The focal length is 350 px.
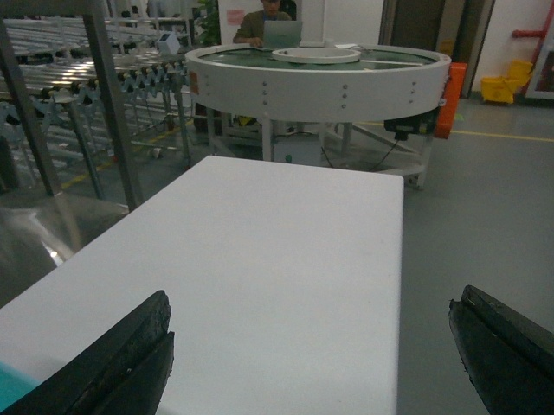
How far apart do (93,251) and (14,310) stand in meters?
0.135

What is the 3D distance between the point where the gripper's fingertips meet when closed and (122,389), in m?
0.053

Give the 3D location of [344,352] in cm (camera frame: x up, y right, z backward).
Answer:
(-15.0, 6.4, -38.5)

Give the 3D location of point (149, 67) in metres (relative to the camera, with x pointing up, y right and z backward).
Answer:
(0.895, -0.812, -2.087)

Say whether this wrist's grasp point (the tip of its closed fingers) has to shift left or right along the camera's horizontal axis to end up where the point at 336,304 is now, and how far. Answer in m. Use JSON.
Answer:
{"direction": "right", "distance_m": 0.056}

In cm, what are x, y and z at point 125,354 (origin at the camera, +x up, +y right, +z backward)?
(-3.0, -3.5, -7.7)

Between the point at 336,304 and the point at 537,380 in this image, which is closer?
the point at 537,380

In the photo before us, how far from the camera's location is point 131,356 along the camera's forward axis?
78 mm

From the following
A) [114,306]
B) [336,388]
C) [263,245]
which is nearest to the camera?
[336,388]

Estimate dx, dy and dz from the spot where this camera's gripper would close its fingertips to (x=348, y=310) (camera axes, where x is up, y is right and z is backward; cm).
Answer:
(-9.6, 7.0, -33.9)

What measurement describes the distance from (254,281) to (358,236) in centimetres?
20.0

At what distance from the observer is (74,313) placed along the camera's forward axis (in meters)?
0.437

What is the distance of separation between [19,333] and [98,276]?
113 millimetres

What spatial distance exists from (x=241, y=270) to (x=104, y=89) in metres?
0.778

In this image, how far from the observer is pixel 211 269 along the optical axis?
0.515 meters

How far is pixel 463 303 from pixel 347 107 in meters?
1.675

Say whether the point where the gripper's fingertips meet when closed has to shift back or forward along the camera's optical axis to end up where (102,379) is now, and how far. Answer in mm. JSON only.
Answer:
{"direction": "back", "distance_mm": 31}

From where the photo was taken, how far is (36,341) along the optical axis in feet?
1.314

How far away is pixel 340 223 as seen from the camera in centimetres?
62.2

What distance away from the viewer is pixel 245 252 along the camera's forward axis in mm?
553

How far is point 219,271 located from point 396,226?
312 mm

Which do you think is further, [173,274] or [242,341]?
[173,274]

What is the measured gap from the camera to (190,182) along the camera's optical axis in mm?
775

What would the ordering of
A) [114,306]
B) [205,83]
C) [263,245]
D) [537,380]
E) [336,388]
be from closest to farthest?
[537,380] → [336,388] → [114,306] → [263,245] → [205,83]

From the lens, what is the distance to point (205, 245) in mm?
566

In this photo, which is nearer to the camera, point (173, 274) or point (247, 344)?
point (247, 344)

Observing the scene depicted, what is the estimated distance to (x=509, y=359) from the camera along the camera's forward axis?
8.2cm
